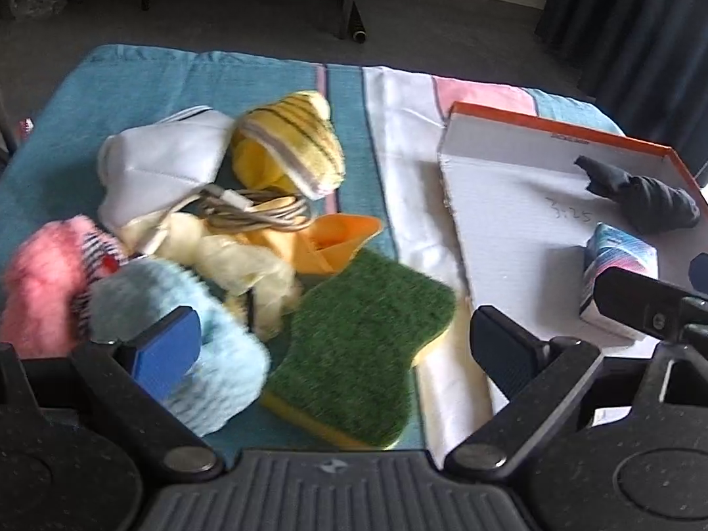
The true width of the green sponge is 53 mm.
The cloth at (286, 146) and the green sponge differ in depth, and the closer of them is the green sponge.
